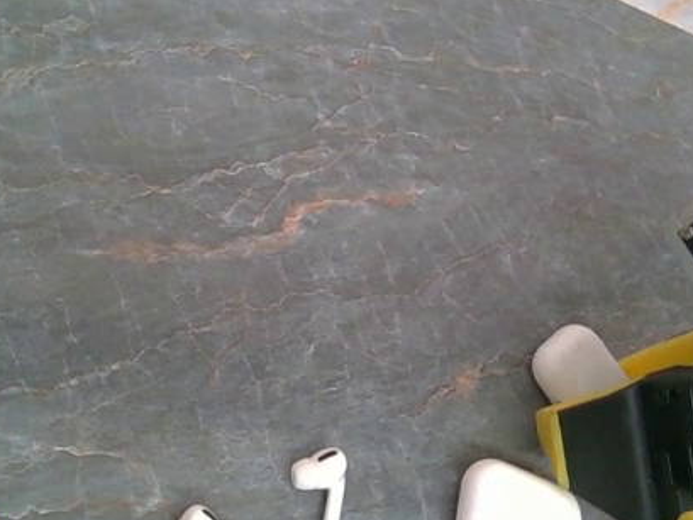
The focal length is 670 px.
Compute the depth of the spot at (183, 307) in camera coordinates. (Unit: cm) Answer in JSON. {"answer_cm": 27.5}
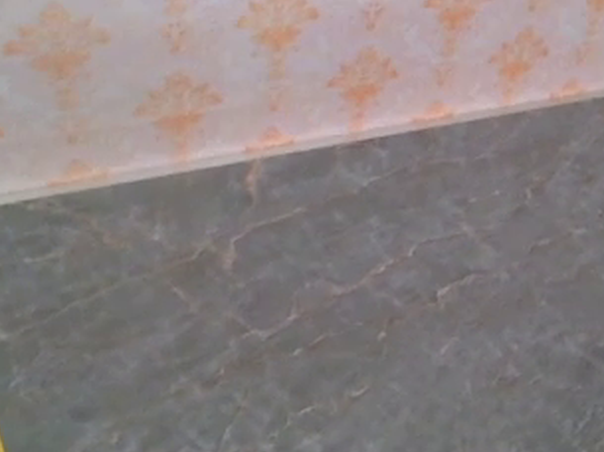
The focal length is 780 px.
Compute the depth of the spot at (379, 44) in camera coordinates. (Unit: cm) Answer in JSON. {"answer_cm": 57.4}
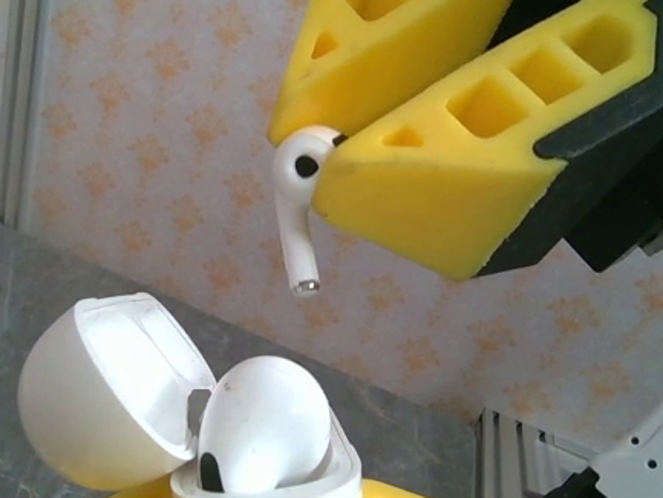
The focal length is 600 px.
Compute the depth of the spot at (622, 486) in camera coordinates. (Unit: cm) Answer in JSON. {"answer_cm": 41.8}
